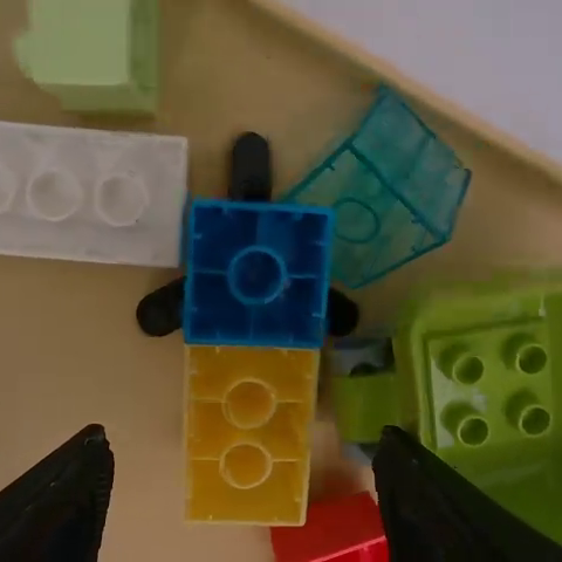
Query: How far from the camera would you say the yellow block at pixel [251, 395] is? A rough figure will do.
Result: 11 cm
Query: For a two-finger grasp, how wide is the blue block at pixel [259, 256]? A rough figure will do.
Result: 3 cm
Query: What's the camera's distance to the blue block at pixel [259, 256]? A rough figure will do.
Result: 10 cm
